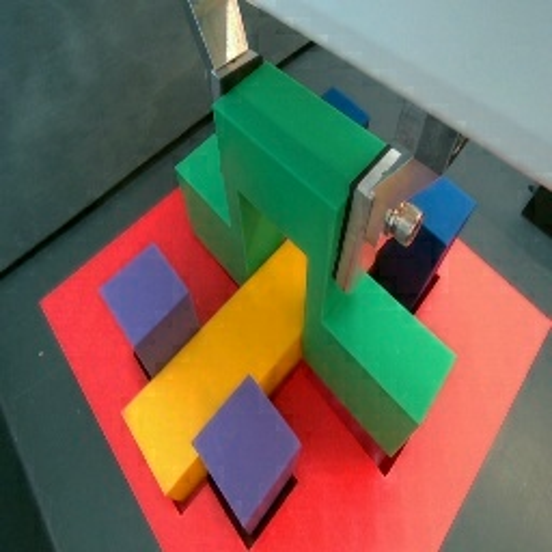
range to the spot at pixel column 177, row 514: 16.5 centimeters
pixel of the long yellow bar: column 227, row 356
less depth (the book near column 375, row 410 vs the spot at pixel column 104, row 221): no book in this image
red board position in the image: column 89, row 313
